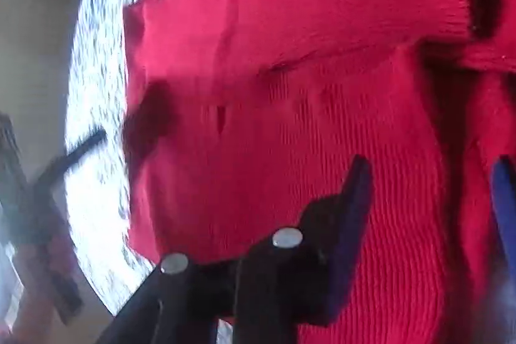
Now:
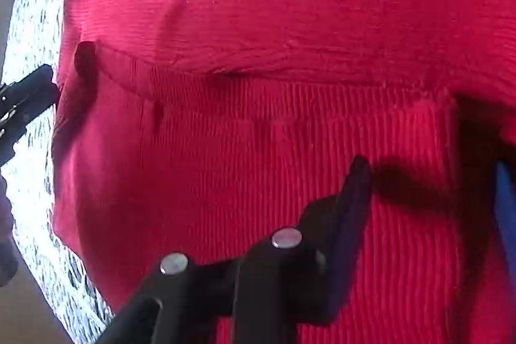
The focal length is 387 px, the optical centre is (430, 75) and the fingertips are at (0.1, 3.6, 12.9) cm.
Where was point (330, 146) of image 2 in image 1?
[350, 102]
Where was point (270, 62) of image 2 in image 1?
[300, 53]
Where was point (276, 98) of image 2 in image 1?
[310, 78]
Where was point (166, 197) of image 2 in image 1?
[232, 180]
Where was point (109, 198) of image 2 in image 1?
[180, 200]
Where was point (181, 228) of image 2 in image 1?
[244, 204]
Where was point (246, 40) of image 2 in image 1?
[281, 43]
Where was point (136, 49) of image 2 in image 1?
[198, 71]
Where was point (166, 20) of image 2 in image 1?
[220, 45]
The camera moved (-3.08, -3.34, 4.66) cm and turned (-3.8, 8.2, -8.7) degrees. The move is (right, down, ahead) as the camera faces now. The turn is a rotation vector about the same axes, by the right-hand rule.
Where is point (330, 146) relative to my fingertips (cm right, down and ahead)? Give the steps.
Same point in image 1: (350, 102)
Lens distortion: small
Without the rotation = (350, 102) rotated by (3.8, -8.2, 8.7) degrees = (289, 60)
Disparity in y = 60 - 146 = -86 px
Pixels from centre = 60 - 75 = -15 px
Depth = (focal length * move down - pixels from centre * move ahead) / disparity = (387 * (-3.34) - (-15) * 4.66) / (-86) = (-1292.58 - (-69.9)) / (-86) = -1222.68 / (-86) = 14.2 cm
Right of the camera ≈ -3.8 cm
Down from the camera ≈ 2.7 cm
From the fingertips = (right, down, depth) - fingertips = (-3.8, 2.7, 14.2) - (0.1, 3.6, 12.9) = (-3.9, -0.9, 1.3) cm
Would closing now pinch that exact spot? maybe
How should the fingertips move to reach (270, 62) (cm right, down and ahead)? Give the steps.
Same point in image 1: (300, 53)
Lens distortion: small
Without the rotation = (300, 53) rotated by (3.8, -8.2, 8.7) degrees = (241, 0)
Disparity in y = 0 - 62 = -62 px
Pixels from centre = 0 - 75 = -75 px
Depth = (focal length * move down - pixels from centre * move ahead) / disparity = (387 * (-3.34) - (-75) * 4.66) / (-62) = (-1292.58 - (-349.5)) / (-62) = -943.08 / (-62) = 15.2 cm
Right of the camera ≈ -6.7 cm
Down from the camera ≈ -0.5 cm
From the fingertips = (right, down, depth) - fingertips = (-6.7, -0.5, 15.2) - (0.1, 3.6, 12.9) = (-6.8, -4.1, 2.3) cm
Would closing now pinch that exact spot? no
